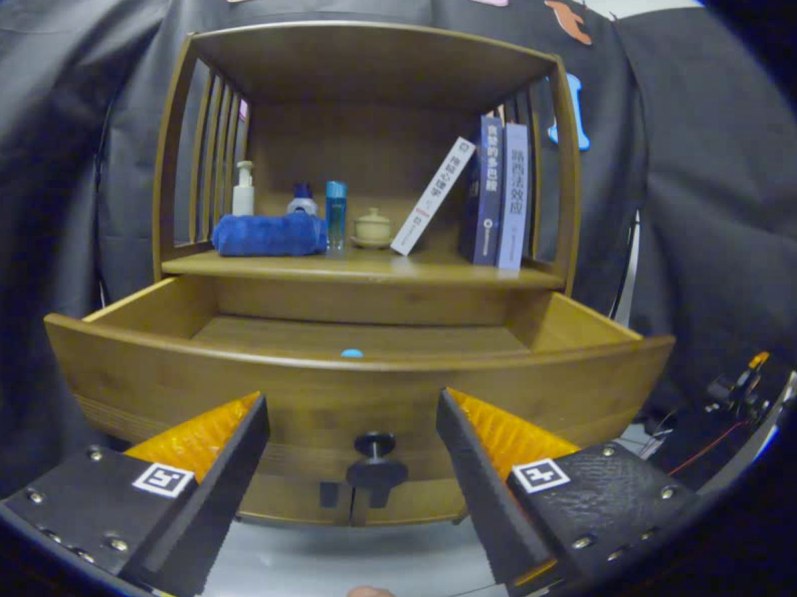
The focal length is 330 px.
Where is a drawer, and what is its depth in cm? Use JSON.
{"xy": [587, 377], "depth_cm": 17.5}
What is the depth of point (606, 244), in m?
0.81
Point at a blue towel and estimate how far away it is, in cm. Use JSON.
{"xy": [248, 233], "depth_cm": 44.7}
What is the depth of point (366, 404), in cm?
17.3
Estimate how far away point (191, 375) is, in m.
0.17
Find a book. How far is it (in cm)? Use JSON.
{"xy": [462, 151], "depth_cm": 50.6}
